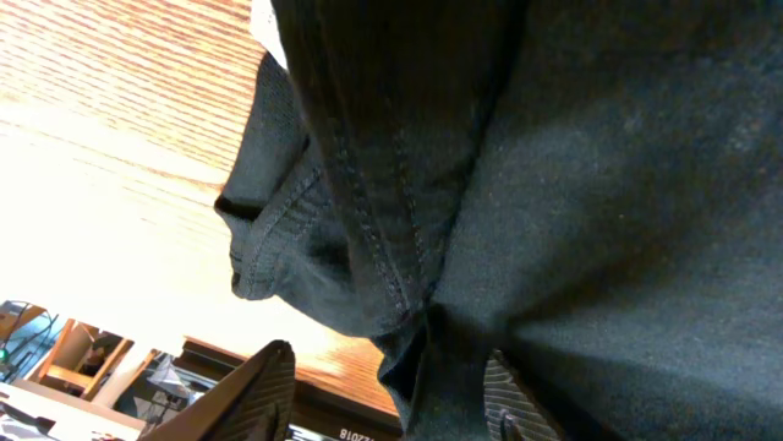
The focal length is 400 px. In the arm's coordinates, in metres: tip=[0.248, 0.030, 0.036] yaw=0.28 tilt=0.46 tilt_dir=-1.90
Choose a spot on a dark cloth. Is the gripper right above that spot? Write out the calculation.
Dark cloth: at (504, 190)
Where the gripper would land: (431, 223)
Gap right in the image ≈ 0.018 m
Gap up in the image ≈ 0.030 m
Image right, in the arm's axes = (cos(yaw), sin(yaw)) = (cos(0.28), sin(0.28)) = (0.961, 0.276)
Image up, in the arm's axes = (-sin(yaw), cos(yaw)) = (-0.276, 0.961)
Move = gap right · image right + gap up · image up = 0.018 · (0.961, 0.276) + 0.030 · (-0.276, 0.961) = (0.009, 0.034) m
Target = tip + move = (0.248, 0.030) + (0.009, 0.034) = (0.257, 0.064) m
Distance to move = √(0.009² + 0.034²) = 0.035 m
Lined up (within 0.02 m)? 0.035 ≥ 0.02, so no
